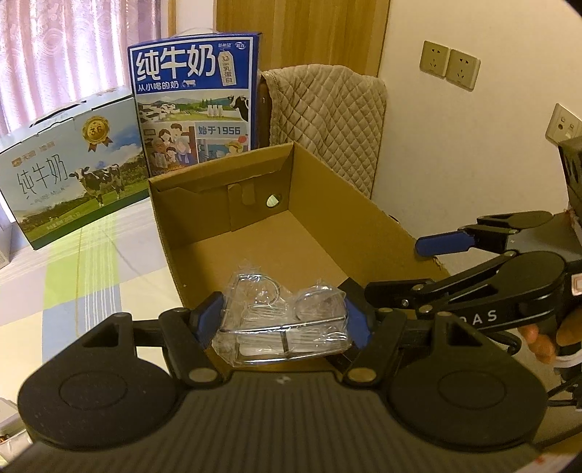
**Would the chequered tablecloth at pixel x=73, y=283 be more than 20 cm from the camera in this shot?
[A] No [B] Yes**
B

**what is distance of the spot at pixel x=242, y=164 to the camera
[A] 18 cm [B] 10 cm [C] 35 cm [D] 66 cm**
C

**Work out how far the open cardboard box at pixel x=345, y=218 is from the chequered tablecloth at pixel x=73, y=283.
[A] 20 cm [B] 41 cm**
B

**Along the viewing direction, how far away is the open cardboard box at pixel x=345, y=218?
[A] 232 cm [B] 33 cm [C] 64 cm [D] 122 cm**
B

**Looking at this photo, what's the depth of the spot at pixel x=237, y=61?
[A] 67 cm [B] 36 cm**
B

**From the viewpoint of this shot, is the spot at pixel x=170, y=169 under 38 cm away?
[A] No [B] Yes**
A

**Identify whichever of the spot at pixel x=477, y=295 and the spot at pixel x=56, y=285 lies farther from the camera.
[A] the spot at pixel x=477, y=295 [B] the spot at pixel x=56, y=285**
B

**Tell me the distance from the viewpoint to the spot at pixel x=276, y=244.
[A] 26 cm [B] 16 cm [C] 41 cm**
C

